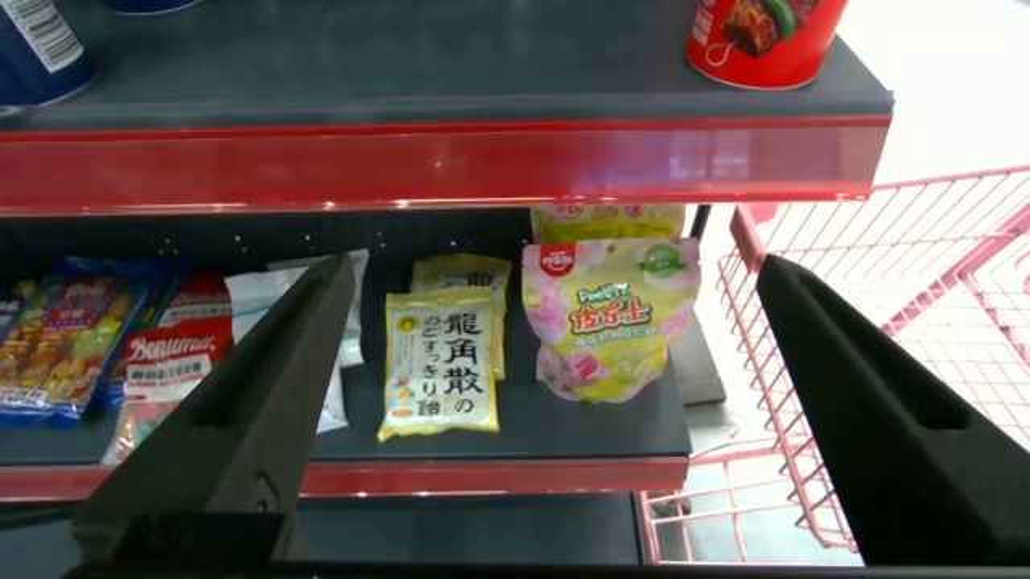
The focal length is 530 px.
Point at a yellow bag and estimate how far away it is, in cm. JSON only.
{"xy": [443, 362], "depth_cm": 63.8}
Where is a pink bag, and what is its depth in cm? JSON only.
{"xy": [610, 314], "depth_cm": 54.0}
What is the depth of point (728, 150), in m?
0.257
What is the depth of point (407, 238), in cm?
74.1
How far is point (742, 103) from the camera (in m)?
0.252
